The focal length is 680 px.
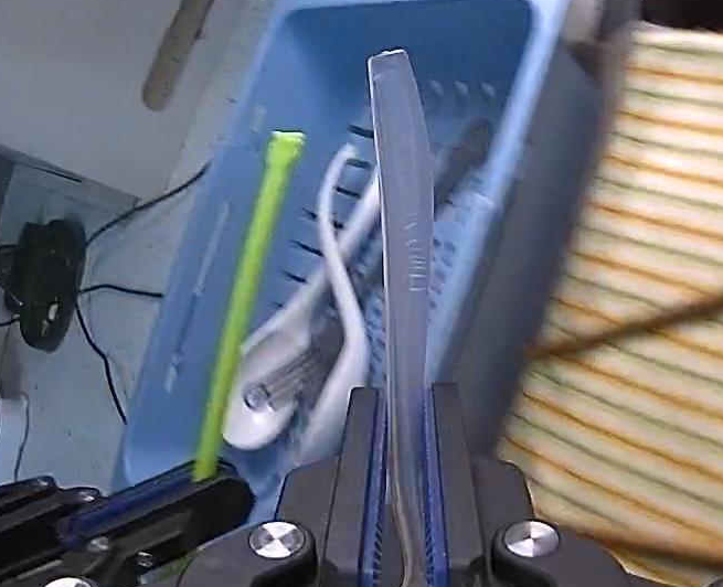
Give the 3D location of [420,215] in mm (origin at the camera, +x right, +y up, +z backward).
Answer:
(11, 14, -126)

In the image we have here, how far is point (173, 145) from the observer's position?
1.707 feet

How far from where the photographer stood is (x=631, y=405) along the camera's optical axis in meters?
0.213

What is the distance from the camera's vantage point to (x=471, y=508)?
0.090m

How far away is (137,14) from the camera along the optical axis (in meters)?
0.467

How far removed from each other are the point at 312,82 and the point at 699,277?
230 mm

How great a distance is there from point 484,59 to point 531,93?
0.084 meters

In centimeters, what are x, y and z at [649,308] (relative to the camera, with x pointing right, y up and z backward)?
(9.5, -0.6, -21.3)

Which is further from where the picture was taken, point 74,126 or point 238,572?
point 74,126

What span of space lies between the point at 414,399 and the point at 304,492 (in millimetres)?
32

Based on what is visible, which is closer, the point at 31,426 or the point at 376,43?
the point at 376,43

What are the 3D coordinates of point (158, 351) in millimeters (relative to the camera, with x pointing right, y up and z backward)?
(-105, -31, -345)

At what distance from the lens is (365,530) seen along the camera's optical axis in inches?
3.60

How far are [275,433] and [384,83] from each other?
0.849 ft

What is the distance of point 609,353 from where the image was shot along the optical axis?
8.74 inches

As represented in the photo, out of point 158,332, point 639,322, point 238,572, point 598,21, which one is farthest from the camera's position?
point 158,332

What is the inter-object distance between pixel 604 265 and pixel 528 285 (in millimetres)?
29

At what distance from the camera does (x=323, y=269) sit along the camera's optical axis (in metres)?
0.349

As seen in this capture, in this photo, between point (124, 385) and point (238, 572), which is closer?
point (238, 572)

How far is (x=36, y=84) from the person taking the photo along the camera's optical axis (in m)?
0.436

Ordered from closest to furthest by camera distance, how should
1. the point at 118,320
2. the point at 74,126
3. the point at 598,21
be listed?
the point at 598,21 → the point at 74,126 → the point at 118,320

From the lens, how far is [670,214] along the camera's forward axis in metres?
0.214
